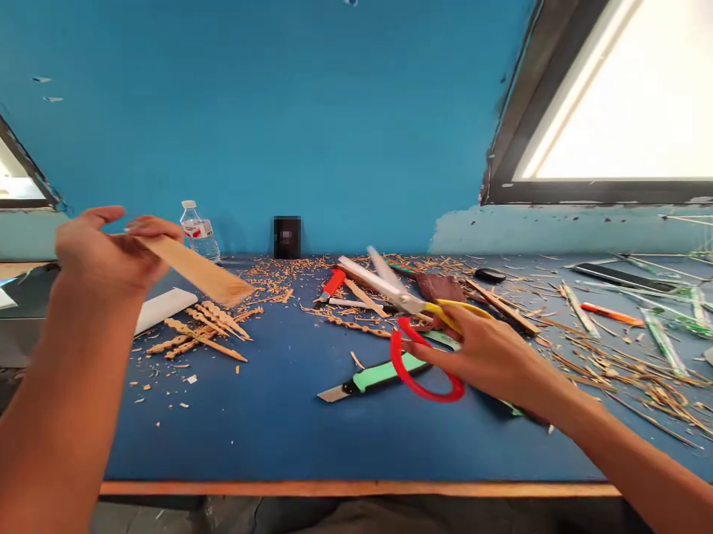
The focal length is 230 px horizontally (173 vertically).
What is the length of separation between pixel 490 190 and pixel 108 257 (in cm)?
84.9

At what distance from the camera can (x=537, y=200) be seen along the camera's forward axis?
0.799 meters

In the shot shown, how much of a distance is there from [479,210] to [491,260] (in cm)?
20.7

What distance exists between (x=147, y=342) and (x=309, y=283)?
0.348 m

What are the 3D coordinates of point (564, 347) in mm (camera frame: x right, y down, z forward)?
(344, 182, 476)

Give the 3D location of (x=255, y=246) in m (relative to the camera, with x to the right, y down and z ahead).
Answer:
(-0.326, -0.089, 0.689)

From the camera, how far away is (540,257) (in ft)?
2.959

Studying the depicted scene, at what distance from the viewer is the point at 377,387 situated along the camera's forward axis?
32.3 cm

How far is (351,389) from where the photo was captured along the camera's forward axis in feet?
1.032

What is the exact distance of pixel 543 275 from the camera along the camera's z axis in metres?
0.750

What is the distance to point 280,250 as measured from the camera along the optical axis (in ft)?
2.169

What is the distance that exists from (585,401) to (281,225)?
0.663 meters

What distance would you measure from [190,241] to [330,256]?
0.398 meters

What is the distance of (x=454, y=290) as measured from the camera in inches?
22.92

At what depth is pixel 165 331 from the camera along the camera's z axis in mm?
355

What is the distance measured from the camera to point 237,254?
681 mm

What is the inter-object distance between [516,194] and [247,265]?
2.679ft

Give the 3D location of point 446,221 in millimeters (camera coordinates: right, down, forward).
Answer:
(262, -184, 778)
